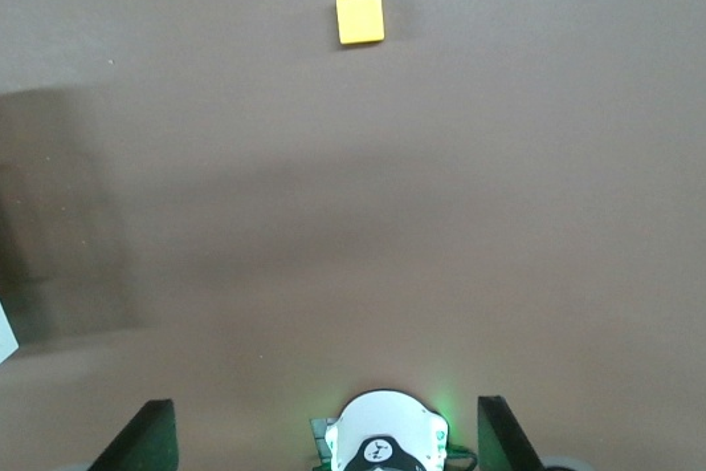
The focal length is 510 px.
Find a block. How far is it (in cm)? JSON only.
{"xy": [359, 9], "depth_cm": 56.6}
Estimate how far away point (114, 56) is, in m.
0.638
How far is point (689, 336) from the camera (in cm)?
72.1
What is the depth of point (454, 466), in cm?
81.0
